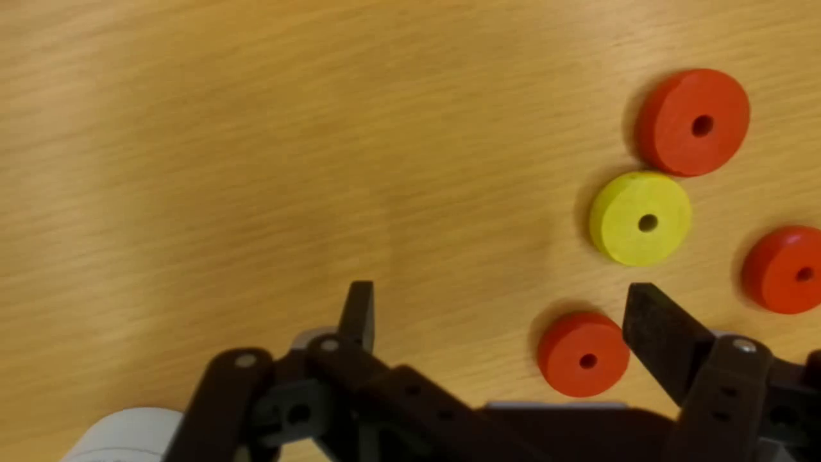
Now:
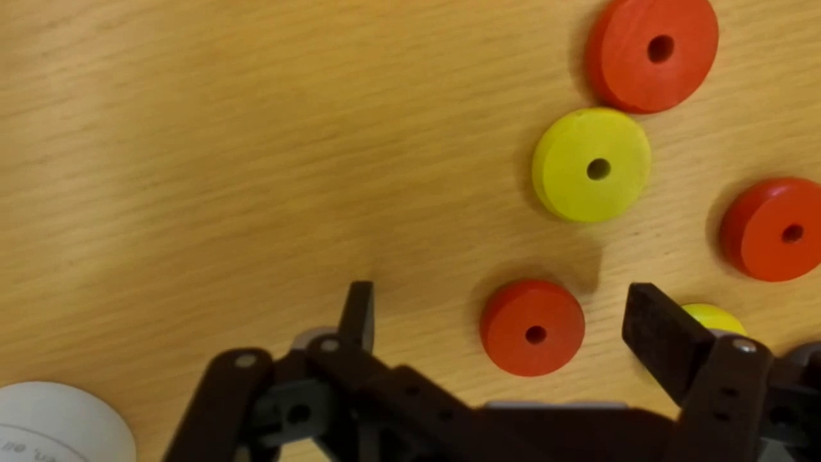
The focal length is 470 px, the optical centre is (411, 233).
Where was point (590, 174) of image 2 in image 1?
[640, 227]
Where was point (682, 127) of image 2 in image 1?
[713, 185]
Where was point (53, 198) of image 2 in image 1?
[177, 246]
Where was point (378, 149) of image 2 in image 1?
[459, 203]
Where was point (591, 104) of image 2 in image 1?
[641, 167]
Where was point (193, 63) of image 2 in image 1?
[310, 133]
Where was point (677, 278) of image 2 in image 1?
[704, 310]
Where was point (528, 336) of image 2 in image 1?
[582, 362]
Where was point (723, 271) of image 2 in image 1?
[743, 304]
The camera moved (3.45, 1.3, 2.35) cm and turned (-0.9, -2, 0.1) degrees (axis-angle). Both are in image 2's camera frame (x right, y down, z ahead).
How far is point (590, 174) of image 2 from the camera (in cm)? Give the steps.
Match in image 1: (640, 227)
Lens distortion: small
With the camera's turn undone = (640, 227) rotated by (0.9, 2, -0.1) degrees = (661, 219)
Shift in x = 661 - 590 = 71 px
Pixels from centre = 661 - 411 = 250 px
Depth = (focal length * move right - pixels from centre * move ahead) / shift = (470 * 3.45 - 250 * 2.35) / 71 = (1621.5 - 587.5) / 71 = 1034 / 71 = 14.6 cm
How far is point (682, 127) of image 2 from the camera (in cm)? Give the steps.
Match in image 1: (713, 185)
Lens distortion: small
With the camera's turn undone = (713, 185) rotated by (0.9, 2, -0.1) degrees = (737, 176)
Shift in x = 737 - 682 = 55 px
Pixels from centre = 737 - 411 = 326 px
Depth = (focal length * move right - pixels from centre * move ahead) / shift = (470 * 3.45 - 326 * 2.35) / 55 = (1621.5 - 766.1) / 55 = 855.4 / 55 = 15.6 cm
